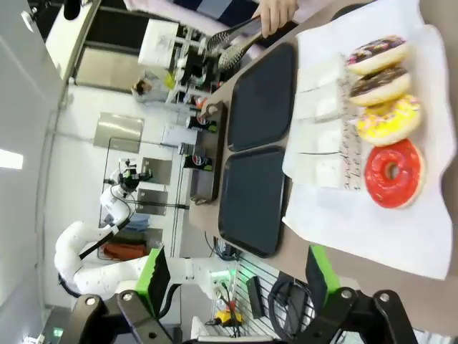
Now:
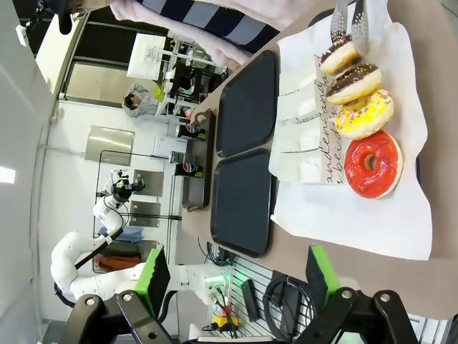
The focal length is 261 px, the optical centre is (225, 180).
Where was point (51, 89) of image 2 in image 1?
[60, 74]
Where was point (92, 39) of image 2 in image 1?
[104, 24]
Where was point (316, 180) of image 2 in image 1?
[333, 185]
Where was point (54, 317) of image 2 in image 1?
[58, 303]
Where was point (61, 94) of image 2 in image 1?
[71, 79]
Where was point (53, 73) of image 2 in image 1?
[63, 58]
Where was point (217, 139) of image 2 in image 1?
[228, 132]
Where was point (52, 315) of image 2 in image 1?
[55, 301]
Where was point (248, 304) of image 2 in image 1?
[253, 301]
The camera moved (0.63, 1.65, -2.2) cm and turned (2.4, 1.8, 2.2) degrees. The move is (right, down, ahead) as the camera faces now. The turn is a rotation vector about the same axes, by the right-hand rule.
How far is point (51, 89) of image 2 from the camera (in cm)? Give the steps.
In image 1: (60, 74)
Lens distortion: too large to triangulate
Depth by eye ~ 256.2 cm
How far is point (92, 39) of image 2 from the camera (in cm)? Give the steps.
In image 1: (104, 24)
Lens distortion: too large to triangulate
Depth by eye ~ 292.9 cm
